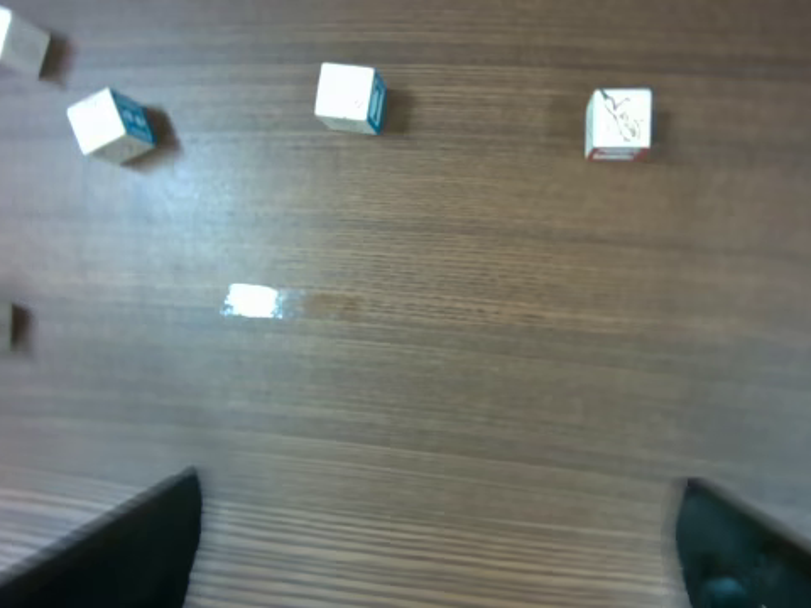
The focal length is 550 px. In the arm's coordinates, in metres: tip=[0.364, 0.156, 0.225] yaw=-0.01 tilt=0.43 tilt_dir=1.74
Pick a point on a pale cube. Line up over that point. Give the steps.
Pale cube: at (619, 107)
Spot straight below the gripper: (472, 357)
Offset right in the image ≈ 0.077 m
Offset up in the image ≈ 0.137 m
Image right, in the arm's axes = (cos(yaw), sin(yaw)) = (cos(-0.01), sin(-0.01)) = (1.000, -0.010)
Image up, in the arm's axes = (-sin(yaw), cos(yaw)) = (0.010, 1.000)
Move = offset right * image right + offset up * image up = 0.077 * (1.000, -0.010) + 0.137 * (0.010, 1.000) = (0.078, 0.136) m
New position = tip + move = (0.364, 0.156) + (0.078, 0.136) = (0.442, 0.292) m
Length of the move = sqrt(0.078^2 + 0.136^2) = 0.157 m
Lined up to begin with (within 0.02 m)? 0.157 >= 0.02, so no
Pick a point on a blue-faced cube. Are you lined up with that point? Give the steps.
Blue-faced cube: at (108, 117)
Spot straight below the gripper: (472, 357)
Offset right in the image ≈ -0.210 m
Offset up in the image ≈ 0.139 m
Image right, in the arm's axes = (cos(yaw), sin(yaw)) = (cos(-0.01), sin(-0.01)) = (1.000, -0.010)
Image up, in the arm's axes = (-sin(yaw), cos(yaw)) = (0.010, 1.000)
Move = offset right * image right + offset up * image up = -0.210 * (1.000, -0.010) + 0.139 * (0.010, 1.000) = (-0.209, 0.141) m
New position = tip + move = (0.364, 0.156) + (-0.209, 0.141) = (0.155, 0.297) m
Length of the move = sqrt((-0.209)^2 + 0.141^2) = 0.252 m
Lined up (within 0.02 m)? 0.252 >= 0.02, so no
